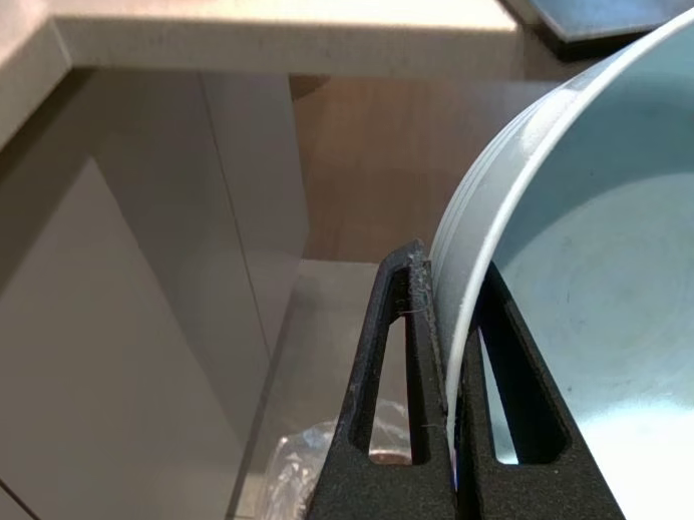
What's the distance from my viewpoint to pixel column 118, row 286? 0.604 meters
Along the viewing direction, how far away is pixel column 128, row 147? 0.606 meters
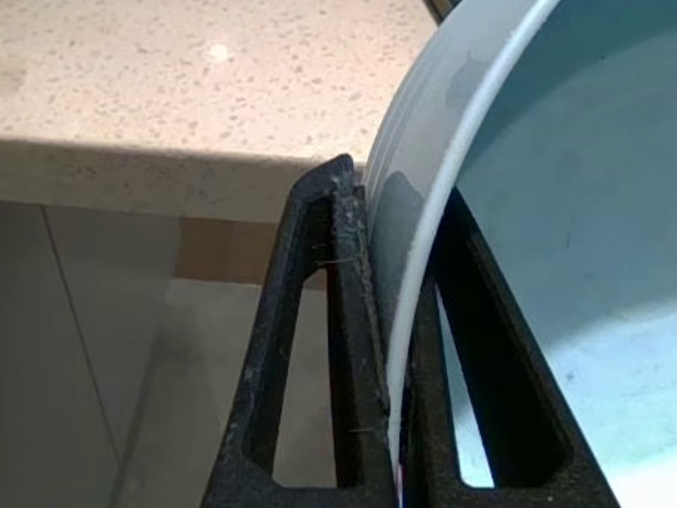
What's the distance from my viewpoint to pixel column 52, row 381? 0.831 meters
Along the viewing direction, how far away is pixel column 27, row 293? 0.750 meters
